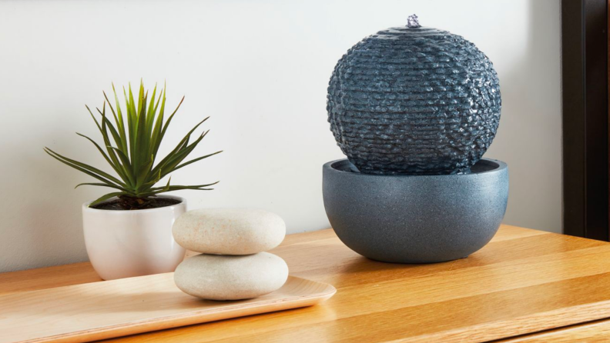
1. the dark gray sphere how wide
0.199 meters
2. i need the depth for the potted plant at pixel (135, 188)
1.223 meters
3. How far from the camera would you say the dark gray sphere is?
1.170 meters
4. Looking at the potted plant at pixel (135, 188), how wide is it?
0.203 meters
5. Distance of the smooth white stone at pixel (229, 231) from the lens?
1.064 meters
